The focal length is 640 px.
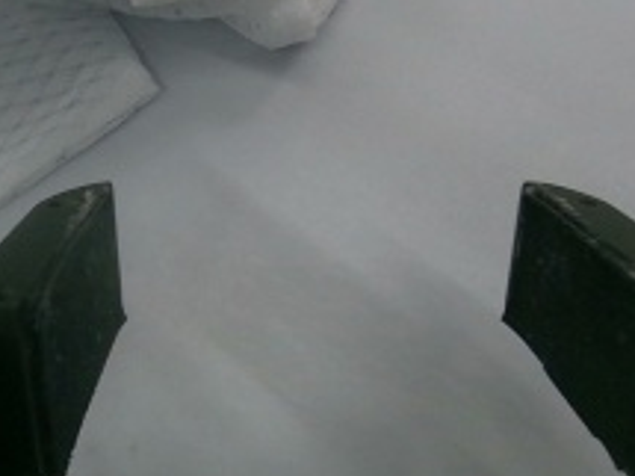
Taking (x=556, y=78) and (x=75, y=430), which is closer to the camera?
(x=75, y=430)

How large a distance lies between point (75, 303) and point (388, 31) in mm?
108

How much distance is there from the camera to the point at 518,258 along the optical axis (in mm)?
94

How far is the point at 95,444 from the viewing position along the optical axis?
117mm

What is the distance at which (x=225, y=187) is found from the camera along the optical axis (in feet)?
0.453

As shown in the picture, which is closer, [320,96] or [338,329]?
[338,329]

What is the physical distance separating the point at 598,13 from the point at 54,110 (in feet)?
0.435

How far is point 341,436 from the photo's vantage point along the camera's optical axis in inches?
4.61

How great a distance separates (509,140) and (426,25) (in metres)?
0.037

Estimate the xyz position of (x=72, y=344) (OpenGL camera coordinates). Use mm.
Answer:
(-29, -13, -75)

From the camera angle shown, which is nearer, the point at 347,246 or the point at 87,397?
the point at 87,397

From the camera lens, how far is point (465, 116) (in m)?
0.145

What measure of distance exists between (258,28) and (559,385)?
0.322 feet

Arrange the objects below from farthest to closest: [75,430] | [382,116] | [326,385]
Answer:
[382,116] → [326,385] → [75,430]

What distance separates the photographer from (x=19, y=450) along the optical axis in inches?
2.62

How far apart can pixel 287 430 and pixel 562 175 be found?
0.078m

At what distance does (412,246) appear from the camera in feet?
0.433

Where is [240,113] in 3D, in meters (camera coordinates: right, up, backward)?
(-0.018, 0.029, -0.146)

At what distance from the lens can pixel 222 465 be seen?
115mm

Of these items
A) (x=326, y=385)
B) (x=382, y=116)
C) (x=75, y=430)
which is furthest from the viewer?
(x=382, y=116)

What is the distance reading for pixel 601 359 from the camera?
78 millimetres

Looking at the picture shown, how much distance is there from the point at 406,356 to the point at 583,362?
0.045 meters

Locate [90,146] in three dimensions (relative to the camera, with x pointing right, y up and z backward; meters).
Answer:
(-0.052, 0.021, -0.143)
